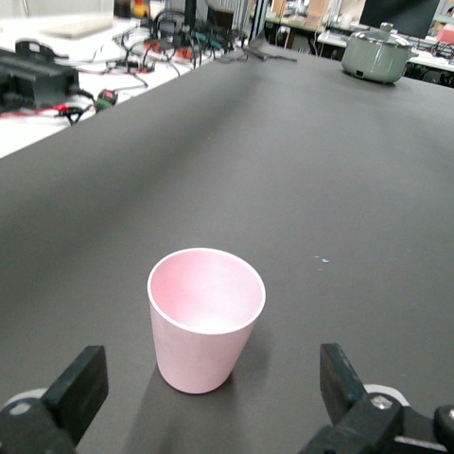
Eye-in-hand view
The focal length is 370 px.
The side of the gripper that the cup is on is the left.
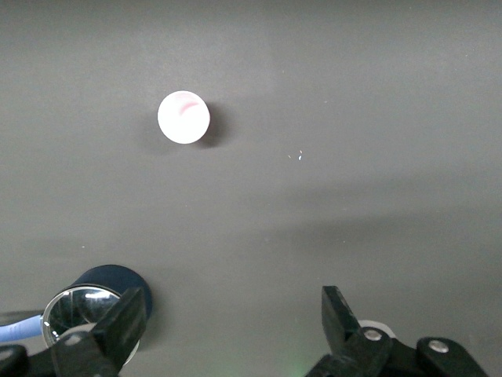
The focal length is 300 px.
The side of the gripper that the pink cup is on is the left.
